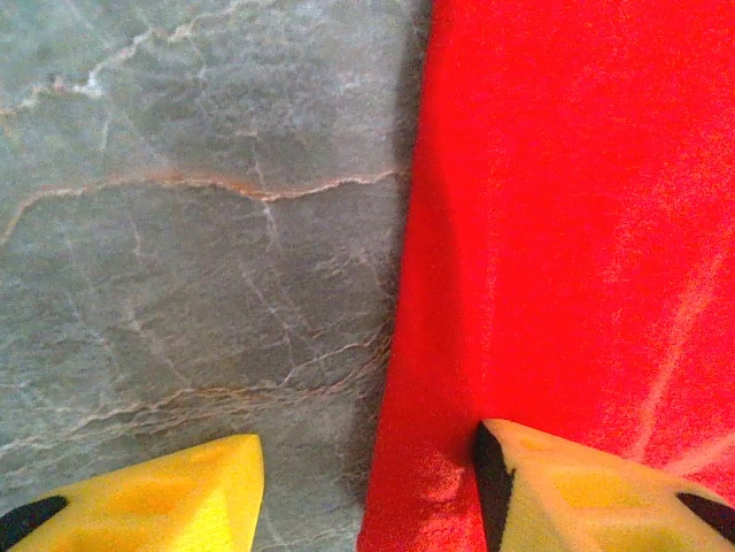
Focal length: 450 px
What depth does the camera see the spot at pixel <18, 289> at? 7.4 cm
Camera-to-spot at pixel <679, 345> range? 10.3 cm
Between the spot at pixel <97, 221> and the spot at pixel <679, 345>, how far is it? 12.3 cm
